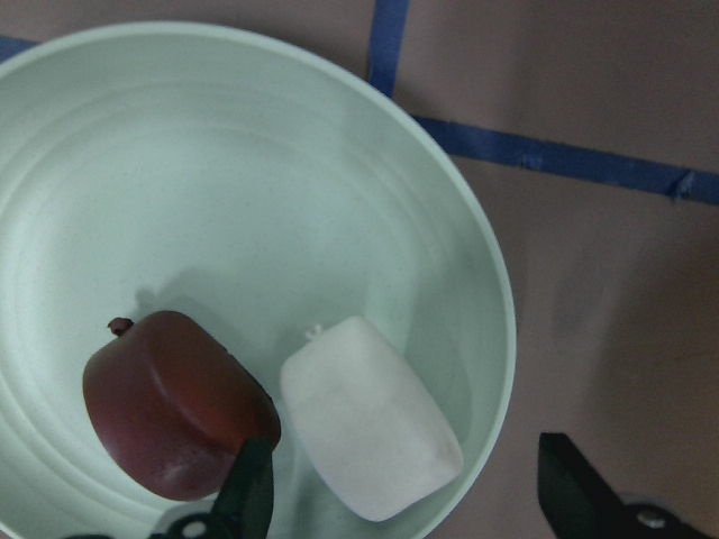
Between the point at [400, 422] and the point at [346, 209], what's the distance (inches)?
Around 2.7 inches, point to point.
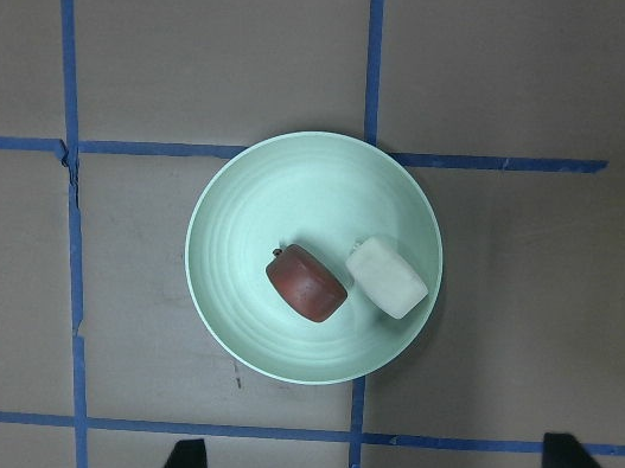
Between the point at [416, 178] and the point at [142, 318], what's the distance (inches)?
Around 10.1 inches, point to point.
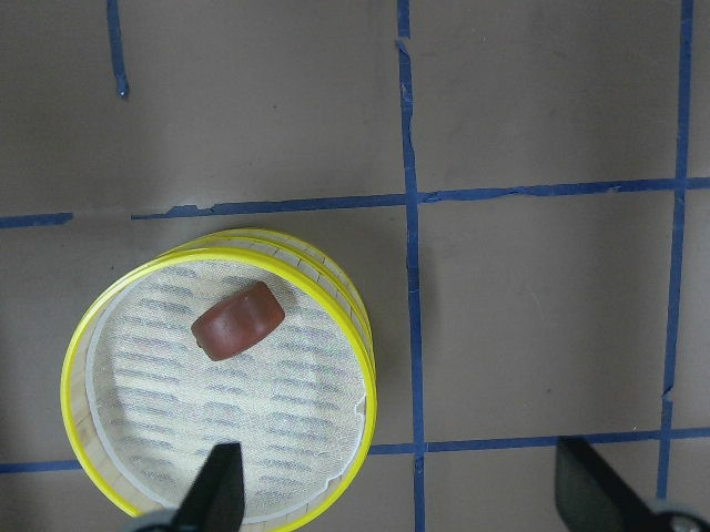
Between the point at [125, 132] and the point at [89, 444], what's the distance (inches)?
Around 10.1 inches, point to point.
